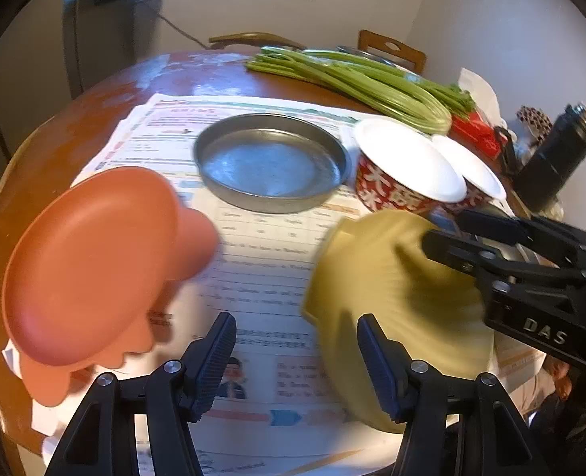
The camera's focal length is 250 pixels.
From where the picture was taken, point [271, 107] is about 0.300 meters away.
Of the two, point [504, 171] and point [415, 71], the farther is point [415, 71].
Of point [355, 235] and point [244, 403], the one farther from the camera is point [355, 235].
Point [377, 296] appears at a camera distance of 0.153 meters.
The distance from the camera to point [345, 365] comes out to 0.119 meters.
Point [271, 107] and point [377, 296] are 0.274 meters apart.
